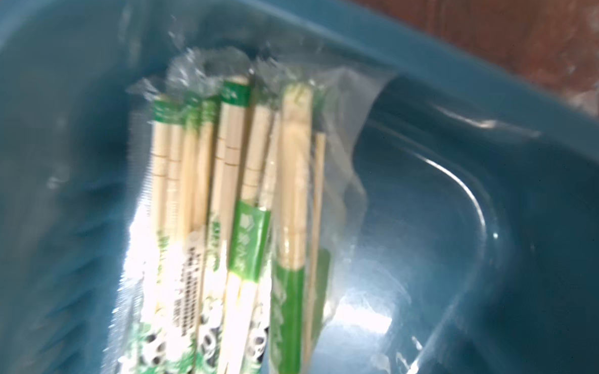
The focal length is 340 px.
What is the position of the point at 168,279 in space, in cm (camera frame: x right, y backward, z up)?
(-4.9, -12.2, -3.2)

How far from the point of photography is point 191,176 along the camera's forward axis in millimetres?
114

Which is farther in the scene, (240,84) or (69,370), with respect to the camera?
(69,370)

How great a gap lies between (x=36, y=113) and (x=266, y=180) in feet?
0.215

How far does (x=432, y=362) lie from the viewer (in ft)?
0.444

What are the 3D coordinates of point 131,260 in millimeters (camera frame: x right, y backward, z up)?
(-68, -132, -28)

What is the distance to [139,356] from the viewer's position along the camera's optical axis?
13.0 centimetres

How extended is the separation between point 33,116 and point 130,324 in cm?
9.3

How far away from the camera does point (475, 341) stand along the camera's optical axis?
125 mm

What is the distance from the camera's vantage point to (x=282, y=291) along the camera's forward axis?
3.09 inches

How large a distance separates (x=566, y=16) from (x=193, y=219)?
13.4 centimetres

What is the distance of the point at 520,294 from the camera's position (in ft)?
0.371

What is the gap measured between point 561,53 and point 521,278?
68 millimetres

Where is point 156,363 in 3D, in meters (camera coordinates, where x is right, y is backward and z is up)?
(-0.057, -0.130, -0.066)

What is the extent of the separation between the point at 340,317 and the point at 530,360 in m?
0.063

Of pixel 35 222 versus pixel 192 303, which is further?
pixel 192 303

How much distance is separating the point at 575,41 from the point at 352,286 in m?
0.105

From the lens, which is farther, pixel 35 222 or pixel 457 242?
pixel 457 242

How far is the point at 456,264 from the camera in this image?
0.415ft

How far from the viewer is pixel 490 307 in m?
0.123

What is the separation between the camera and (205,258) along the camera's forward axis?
0.402ft
